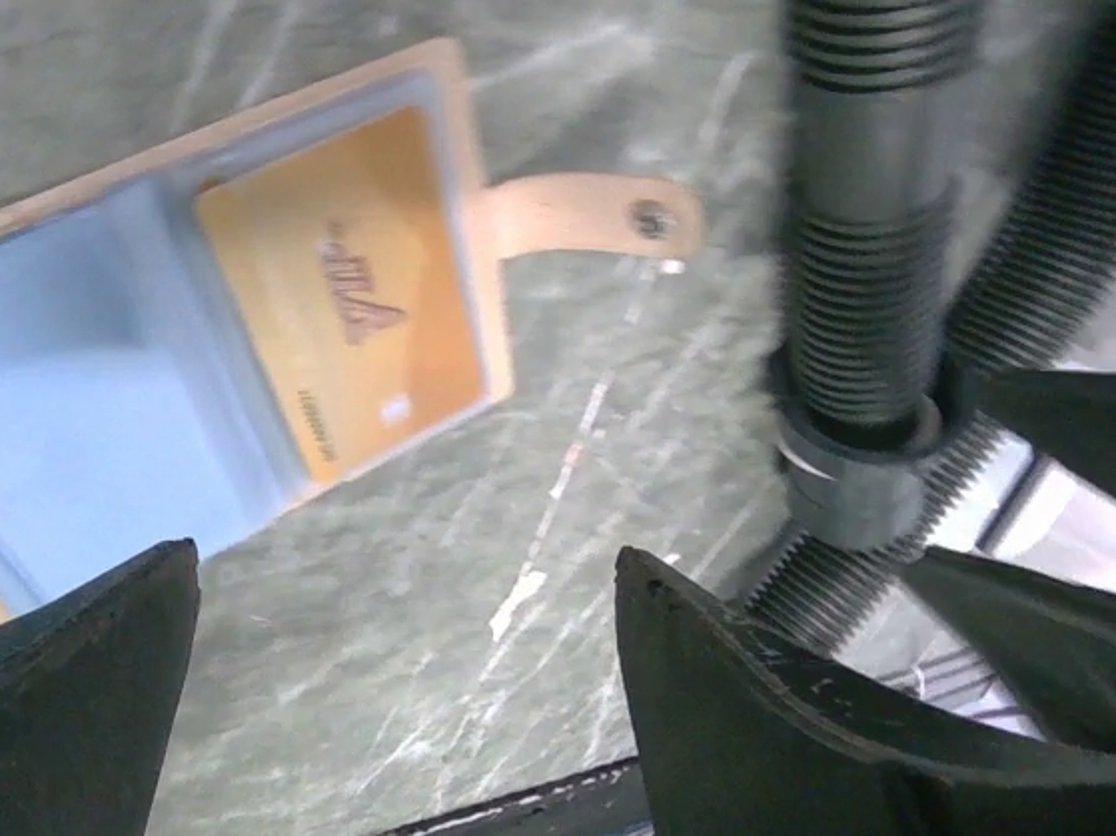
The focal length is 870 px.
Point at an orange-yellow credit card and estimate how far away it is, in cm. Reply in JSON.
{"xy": [326, 226], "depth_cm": 19.4}
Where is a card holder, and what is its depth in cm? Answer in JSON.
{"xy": [102, 374], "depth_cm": 18.5}
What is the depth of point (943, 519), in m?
0.385
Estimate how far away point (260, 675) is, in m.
0.274
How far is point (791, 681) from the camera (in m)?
0.087
